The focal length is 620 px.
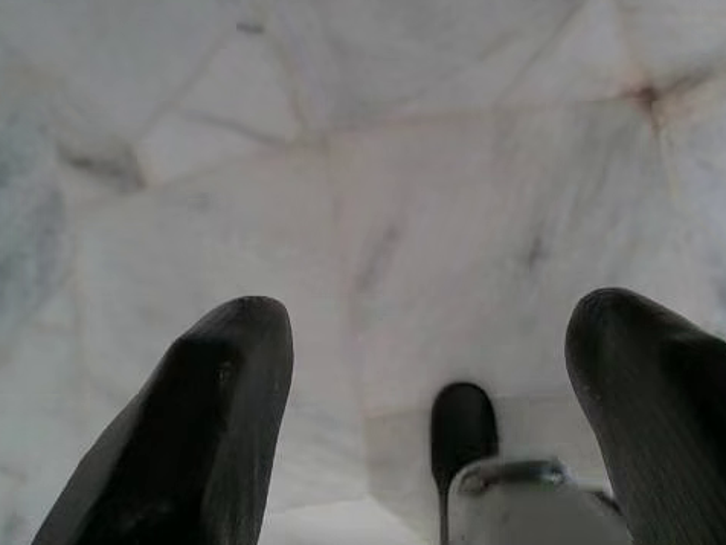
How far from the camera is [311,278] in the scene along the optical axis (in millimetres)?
713

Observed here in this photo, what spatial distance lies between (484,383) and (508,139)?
0.277m

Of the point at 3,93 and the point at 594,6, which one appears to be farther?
the point at 3,93

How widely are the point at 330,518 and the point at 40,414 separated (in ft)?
1.185

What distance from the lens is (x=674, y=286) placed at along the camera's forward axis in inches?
25.97

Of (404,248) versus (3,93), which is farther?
(3,93)

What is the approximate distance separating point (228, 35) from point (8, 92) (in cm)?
32.0

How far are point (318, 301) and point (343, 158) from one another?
0.557 ft

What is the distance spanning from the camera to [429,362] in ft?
2.246

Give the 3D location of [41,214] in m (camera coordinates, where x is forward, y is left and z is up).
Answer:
(0.789, 0.401, 0.072)

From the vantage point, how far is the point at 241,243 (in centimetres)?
73.0

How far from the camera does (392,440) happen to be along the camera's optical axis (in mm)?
680

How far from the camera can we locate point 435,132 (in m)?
0.716

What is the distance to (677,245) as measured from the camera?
0.665m

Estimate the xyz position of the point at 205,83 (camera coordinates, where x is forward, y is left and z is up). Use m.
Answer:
(0.779, 0.196, 0.235)

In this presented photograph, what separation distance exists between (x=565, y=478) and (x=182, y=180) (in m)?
0.579

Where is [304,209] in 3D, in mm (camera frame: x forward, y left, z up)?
(725, 68, 72)

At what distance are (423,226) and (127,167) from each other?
0.376 metres

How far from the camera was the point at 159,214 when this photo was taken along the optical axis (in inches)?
29.67

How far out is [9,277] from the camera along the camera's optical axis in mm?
775
